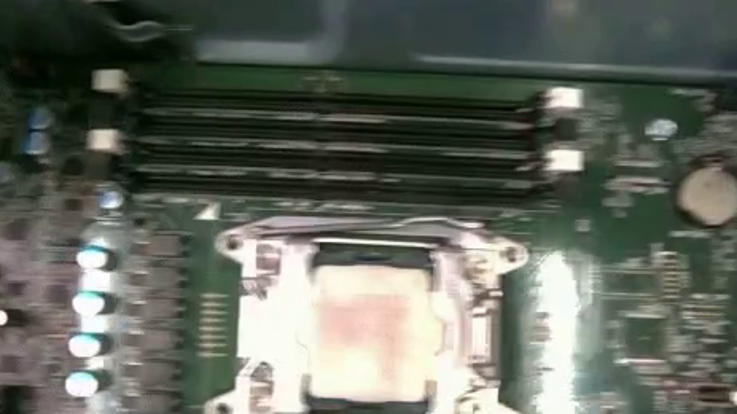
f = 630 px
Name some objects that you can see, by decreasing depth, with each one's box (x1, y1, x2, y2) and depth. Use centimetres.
1. black RAM slot: [134, 110, 535, 145]; 21.6 cm
2. black RAM slot: [129, 174, 541, 207]; 21.5 cm
3. black RAM slot: [129, 119, 535, 159]; 21.5 cm
4. black RAM slot: [145, 91, 536, 121]; 21.5 cm
5. black RAM slot: [134, 145, 516, 180]; 21.4 cm
6. black RAM slot: [127, 135, 540, 170]; 21.4 cm

